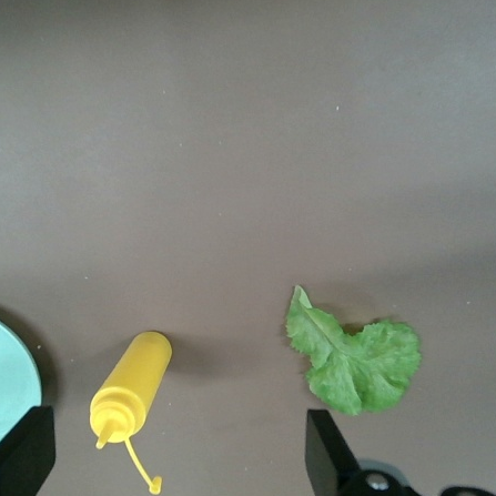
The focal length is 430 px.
Prompt: From the viewpoint of someone facing the lens, which side is the yellow squeeze bottle seen at (122, 402) on when compared to the lettuce leaf, right or left?
(1) right
(2) left
Response: (1) right

Prompt: In the camera's view, which direction should the gripper travel to reach the lettuce leaf, left or right?
(1) right
(2) left
Response: (1) right

